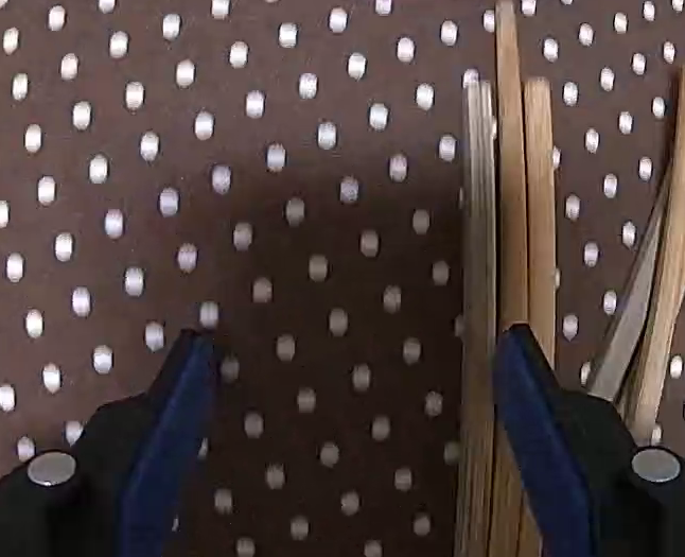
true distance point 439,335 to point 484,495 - 34 mm
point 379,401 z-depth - 129 mm
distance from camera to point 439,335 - 131 mm
